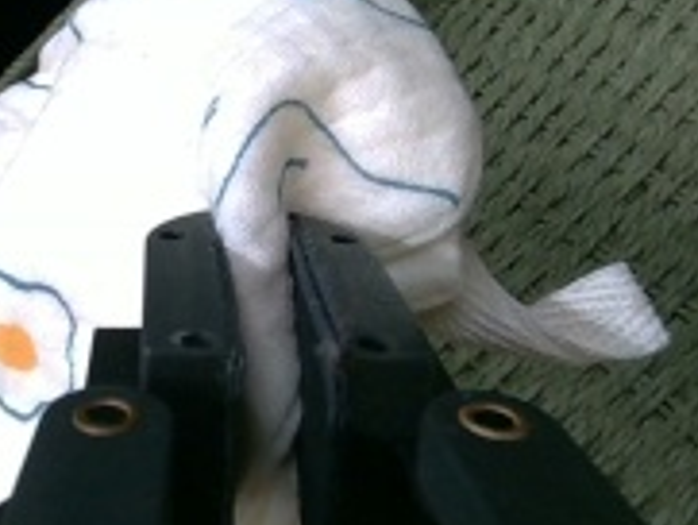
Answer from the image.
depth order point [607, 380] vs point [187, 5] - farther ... point [607, 380]
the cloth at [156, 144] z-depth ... 13.0 cm
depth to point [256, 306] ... 9.9 cm
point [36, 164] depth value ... 14.6 cm
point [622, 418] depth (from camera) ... 24.6 cm
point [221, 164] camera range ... 10.9 cm
